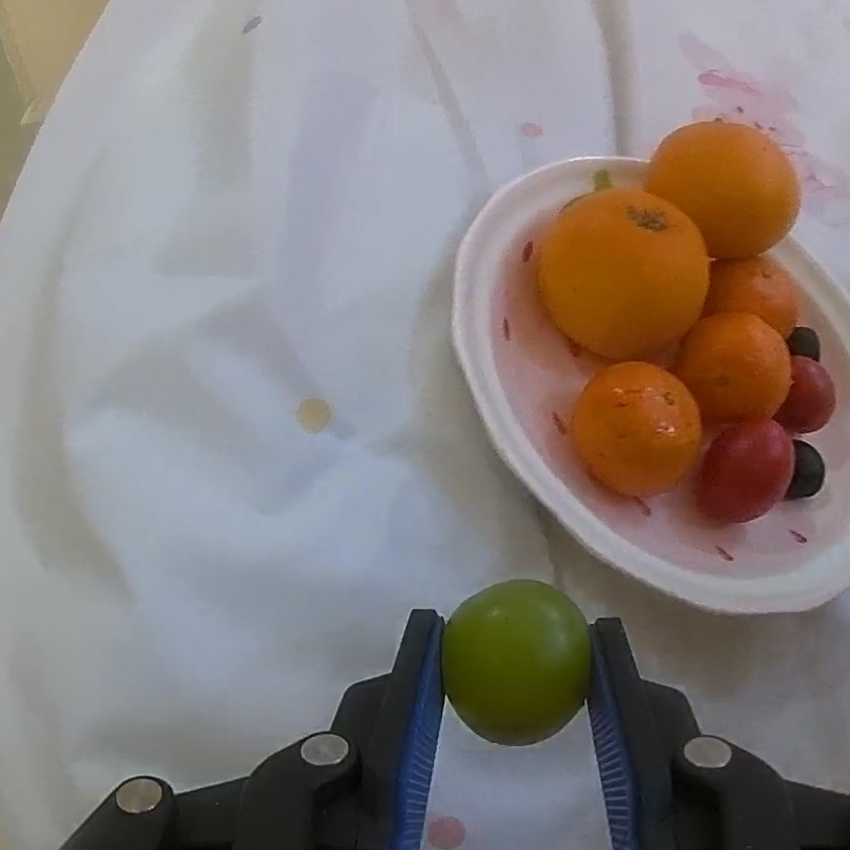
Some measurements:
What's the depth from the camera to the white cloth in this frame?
Close to 23.3 centimeters.
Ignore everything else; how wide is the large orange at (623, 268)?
My estimate is 5.8 centimeters.
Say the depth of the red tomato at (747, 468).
Depth: 20.1 centimeters.
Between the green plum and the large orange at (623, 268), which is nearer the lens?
The green plum.
